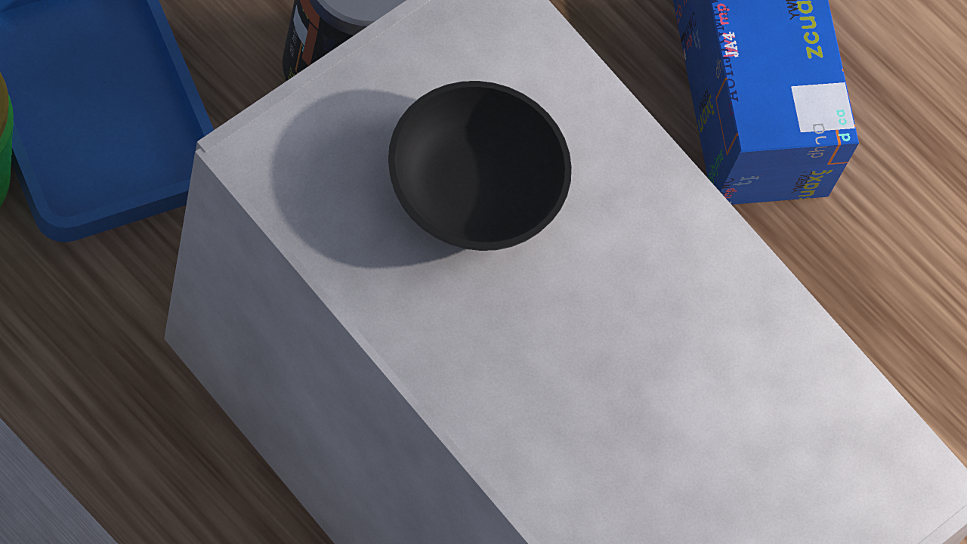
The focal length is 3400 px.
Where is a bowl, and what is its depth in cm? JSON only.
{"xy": [479, 165], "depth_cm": 152.9}
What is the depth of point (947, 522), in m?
1.498
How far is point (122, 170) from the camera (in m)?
1.745
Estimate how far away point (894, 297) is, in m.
1.785
